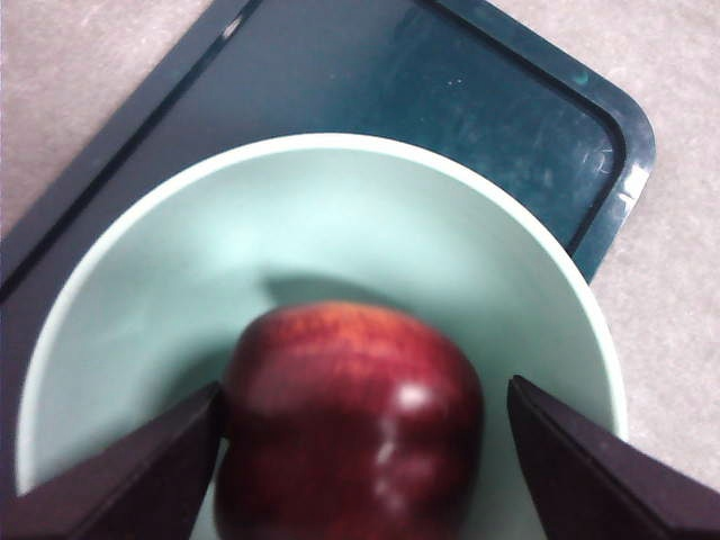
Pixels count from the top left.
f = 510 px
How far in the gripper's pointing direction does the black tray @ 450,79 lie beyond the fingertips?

It's 9.1 centimetres.

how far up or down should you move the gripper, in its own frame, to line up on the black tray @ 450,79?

Move 7.1 centimetres up.

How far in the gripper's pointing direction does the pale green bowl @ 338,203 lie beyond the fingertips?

It's 2.4 centimetres.

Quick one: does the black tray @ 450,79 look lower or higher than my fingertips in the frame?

In the frame, the black tray @ 450,79 appears higher than the fingertips.

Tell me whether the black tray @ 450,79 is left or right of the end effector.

I'd say right.

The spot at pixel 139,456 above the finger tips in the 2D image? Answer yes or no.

No.

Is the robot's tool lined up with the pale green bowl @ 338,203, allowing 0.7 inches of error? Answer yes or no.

no

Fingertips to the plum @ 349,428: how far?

2.4 centimetres from the fingertips.

